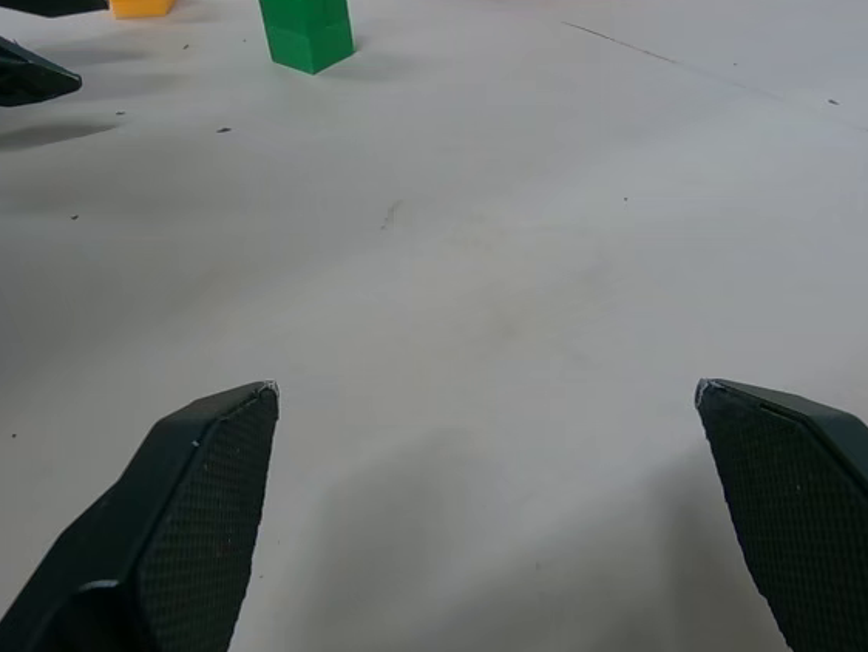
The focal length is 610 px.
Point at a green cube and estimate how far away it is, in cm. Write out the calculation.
Position in the image: (308, 16)
Edge pixels: (265, 27), (348, 10)
Span in pixels = sqrt((348 - 265)^2 + (27 - 10)^2) = 85 px
Physical span: about 4.2 cm
Depth = focal length * physical span / span in pixels = 610 * 4.2 / 85 = 30.1 cm
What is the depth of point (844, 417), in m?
0.073
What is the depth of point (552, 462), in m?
0.141
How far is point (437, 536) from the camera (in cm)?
12.9
